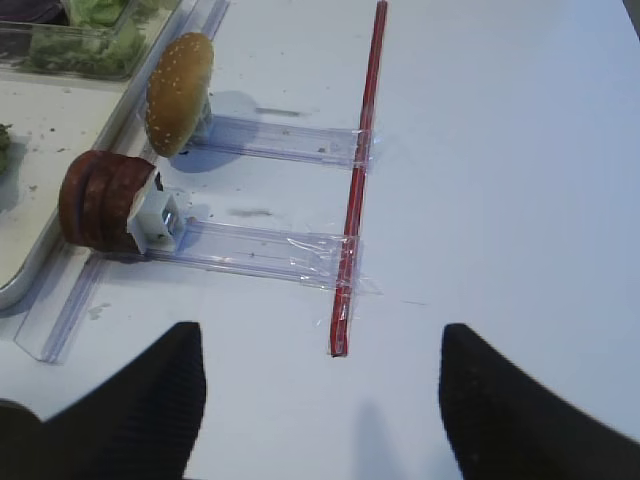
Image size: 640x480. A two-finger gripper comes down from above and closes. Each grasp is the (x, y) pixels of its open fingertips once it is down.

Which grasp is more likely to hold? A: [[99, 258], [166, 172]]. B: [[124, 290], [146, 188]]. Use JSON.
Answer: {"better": "A", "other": "finger_hits_object"}

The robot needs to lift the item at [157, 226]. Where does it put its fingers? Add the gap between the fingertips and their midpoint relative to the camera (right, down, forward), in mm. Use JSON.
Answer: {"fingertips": [[45, 239], [184, 185]], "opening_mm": 89, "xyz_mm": [-131, -9, 314]}

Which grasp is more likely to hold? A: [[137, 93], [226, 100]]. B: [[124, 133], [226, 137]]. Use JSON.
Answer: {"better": "A", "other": "slips"}

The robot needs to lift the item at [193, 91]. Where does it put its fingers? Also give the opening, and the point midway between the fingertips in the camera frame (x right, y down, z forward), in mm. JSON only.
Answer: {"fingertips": [[136, 89], [229, 101]], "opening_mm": 68, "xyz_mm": [-100, -93, 350]}

